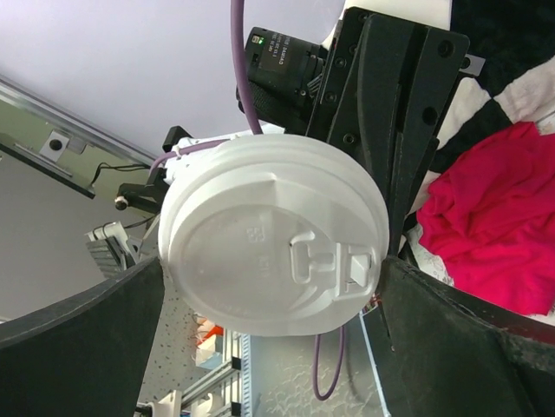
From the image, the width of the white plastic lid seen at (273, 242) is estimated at 3.2 in.
